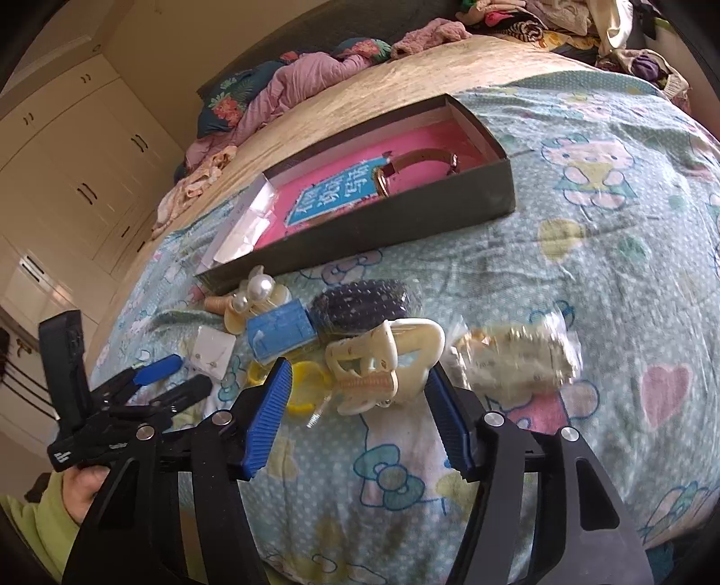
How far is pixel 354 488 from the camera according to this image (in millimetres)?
117

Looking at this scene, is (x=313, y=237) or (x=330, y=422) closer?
(x=330, y=422)

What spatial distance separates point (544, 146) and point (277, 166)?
0.358 metres

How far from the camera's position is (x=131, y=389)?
185mm

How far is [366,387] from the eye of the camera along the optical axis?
0.384 ft

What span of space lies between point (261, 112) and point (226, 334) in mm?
1478

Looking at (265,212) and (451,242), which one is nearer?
(451,242)

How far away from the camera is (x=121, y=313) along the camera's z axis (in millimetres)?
533

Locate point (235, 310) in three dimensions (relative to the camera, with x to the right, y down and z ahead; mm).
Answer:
(-97, 12, 205)

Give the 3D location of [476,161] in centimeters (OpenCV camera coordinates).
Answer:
(10.5, -11.9, 20.7)

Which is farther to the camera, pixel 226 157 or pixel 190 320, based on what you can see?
pixel 226 157

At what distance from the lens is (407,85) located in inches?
20.34

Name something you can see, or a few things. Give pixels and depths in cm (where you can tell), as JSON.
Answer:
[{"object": "blue box", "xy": [281, 333], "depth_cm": 16.5}, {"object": "bagged cream clip", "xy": [517, 355], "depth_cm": 10.6}, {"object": "yellow ring", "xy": [306, 383]}]

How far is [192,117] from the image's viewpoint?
75.05 inches

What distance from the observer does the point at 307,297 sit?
0.207m

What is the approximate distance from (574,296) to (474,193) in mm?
88

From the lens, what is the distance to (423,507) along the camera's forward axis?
0.097 metres

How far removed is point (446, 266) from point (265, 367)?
137 mm
